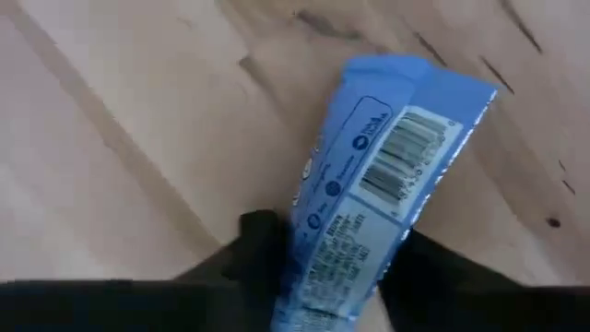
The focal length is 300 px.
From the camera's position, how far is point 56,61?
8.8 cm

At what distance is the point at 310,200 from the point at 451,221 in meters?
0.04

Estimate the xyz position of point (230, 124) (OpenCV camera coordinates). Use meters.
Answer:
(-0.019, -0.013, 0.088)

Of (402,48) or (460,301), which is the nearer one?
(460,301)

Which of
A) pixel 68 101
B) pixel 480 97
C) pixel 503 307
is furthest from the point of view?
pixel 68 101

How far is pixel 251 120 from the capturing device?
8.7 centimetres

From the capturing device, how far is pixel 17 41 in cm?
8.7

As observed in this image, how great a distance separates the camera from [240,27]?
3.26 inches

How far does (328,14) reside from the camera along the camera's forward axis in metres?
0.08

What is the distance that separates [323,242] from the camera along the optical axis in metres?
0.07

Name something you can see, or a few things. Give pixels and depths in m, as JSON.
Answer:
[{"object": "blue snack packet", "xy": [369, 195], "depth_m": 0.070}]

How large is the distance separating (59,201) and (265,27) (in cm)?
8.5

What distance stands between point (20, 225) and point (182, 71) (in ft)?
0.25

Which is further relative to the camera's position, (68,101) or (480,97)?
(68,101)

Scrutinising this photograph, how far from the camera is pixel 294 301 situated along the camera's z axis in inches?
3.17

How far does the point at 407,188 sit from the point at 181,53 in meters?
0.07

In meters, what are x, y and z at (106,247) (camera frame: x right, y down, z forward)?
(-0.062, 0.026, 0.098)

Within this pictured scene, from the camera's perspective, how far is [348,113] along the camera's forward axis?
0.245 ft
